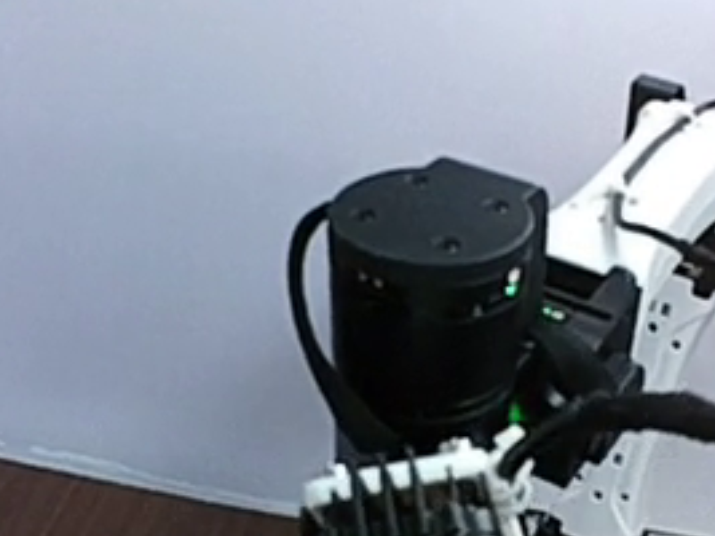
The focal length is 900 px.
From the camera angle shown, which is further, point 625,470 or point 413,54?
point 413,54

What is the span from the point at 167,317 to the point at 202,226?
96 mm

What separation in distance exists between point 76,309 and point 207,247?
0.151m

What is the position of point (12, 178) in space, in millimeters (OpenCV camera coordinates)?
(-323, -89, 805)

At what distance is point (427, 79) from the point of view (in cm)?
73.0

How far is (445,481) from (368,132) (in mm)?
613

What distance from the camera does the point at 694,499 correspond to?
826mm

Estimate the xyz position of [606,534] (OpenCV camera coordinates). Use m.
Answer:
(0.161, 0.170, 0.549)

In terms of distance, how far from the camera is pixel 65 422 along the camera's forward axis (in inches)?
34.50

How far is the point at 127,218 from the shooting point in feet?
2.632

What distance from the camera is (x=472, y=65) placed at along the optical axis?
2.370 feet

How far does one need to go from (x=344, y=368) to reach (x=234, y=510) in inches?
23.60

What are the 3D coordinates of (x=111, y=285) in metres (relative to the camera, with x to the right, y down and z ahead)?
(-0.230, 0.013, 0.824)

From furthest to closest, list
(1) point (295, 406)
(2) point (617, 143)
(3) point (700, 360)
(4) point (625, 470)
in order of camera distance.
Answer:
(1) point (295, 406), (3) point (700, 360), (2) point (617, 143), (4) point (625, 470)

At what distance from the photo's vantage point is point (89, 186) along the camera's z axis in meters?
0.798

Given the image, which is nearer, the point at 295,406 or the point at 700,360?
the point at 700,360

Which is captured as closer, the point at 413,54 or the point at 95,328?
the point at 413,54

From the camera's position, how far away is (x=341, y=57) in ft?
2.411

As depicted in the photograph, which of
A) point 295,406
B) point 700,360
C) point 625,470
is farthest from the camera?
point 295,406

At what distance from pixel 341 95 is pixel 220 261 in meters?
0.184

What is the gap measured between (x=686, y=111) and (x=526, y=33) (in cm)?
26.5

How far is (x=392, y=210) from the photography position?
249mm

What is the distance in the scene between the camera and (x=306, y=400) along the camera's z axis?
0.834 metres
